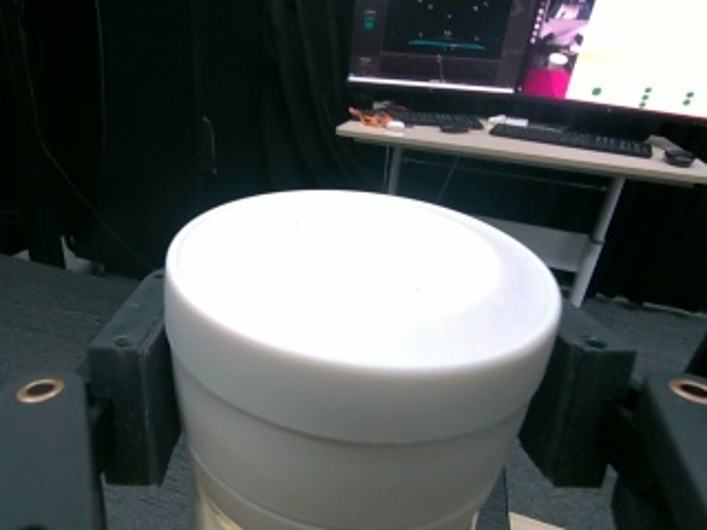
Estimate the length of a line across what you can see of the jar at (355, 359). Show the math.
Actual size ≈ 5.2 cm
Edge pixels: (173, 359), (549, 359)
Size in pixels = 549 − 173 = 376 px
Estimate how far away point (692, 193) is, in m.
1.721
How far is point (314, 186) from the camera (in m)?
2.115
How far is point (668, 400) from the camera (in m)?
0.063
